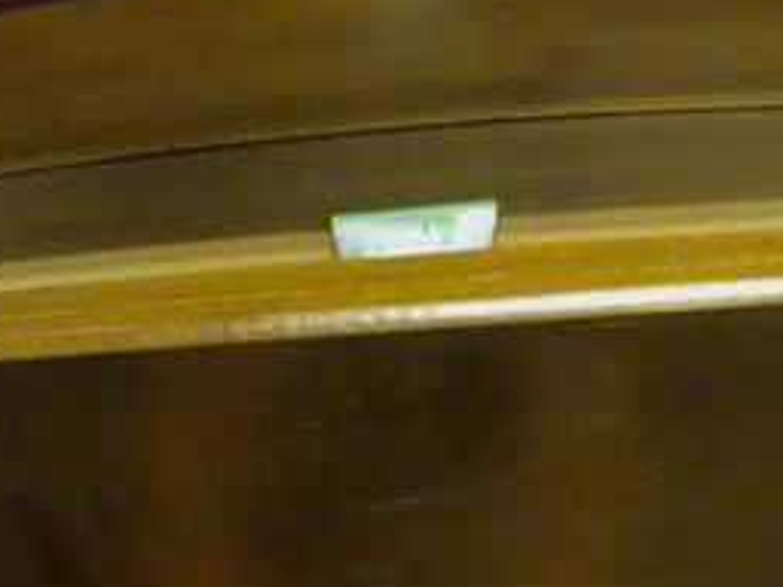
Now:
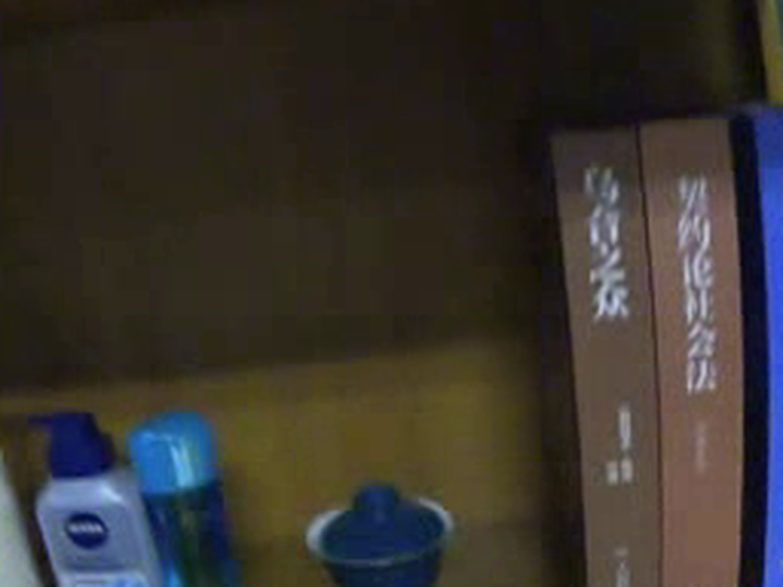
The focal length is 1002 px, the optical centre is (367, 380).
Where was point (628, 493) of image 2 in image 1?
out of view
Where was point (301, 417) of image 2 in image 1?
out of view
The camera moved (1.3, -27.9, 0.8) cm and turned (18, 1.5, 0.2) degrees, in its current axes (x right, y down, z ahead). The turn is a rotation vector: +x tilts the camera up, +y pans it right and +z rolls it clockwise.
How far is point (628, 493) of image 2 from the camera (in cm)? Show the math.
Same point in image 1: out of view, so can't triangulate
Depth by eye ≈ 42.4 cm
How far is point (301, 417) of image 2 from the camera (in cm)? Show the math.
Same point in image 1: out of view, so can't triangulate
Depth by eye ≈ 61.0 cm
